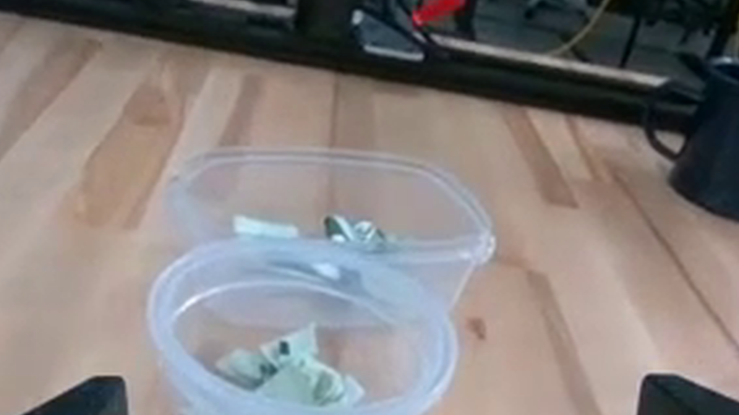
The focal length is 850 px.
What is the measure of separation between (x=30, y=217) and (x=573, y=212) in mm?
330

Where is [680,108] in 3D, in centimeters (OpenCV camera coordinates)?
(26.8, -8.4, 75.9)

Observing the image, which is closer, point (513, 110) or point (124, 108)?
point (124, 108)

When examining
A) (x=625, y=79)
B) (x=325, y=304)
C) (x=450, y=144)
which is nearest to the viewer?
(x=325, y=304)

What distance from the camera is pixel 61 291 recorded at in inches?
14.28

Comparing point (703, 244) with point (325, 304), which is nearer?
point (325, 304)

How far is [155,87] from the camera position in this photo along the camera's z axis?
60.9 centimetres

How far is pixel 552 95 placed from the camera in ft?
2.450

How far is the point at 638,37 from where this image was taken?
3.684 metres

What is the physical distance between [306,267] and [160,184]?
177mm

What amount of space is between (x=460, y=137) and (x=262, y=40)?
192 mm

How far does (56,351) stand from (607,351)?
255 mm

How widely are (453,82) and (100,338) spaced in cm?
46.0

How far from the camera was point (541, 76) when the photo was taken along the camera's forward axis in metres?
0.758

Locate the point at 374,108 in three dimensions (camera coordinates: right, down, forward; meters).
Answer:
(0.003, -0.075, 0.660)

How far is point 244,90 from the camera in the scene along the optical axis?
25.18 inches

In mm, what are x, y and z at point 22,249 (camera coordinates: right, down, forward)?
(-161, 19, 386)

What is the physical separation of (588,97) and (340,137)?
265mm

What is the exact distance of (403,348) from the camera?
0.355 m

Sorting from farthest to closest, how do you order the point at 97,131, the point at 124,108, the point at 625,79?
the point at 625,79
the point at 124,108
the point at 97,131

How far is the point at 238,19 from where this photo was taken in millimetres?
722

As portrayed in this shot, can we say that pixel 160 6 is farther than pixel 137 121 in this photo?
Yes

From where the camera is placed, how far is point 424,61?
28.59 inches
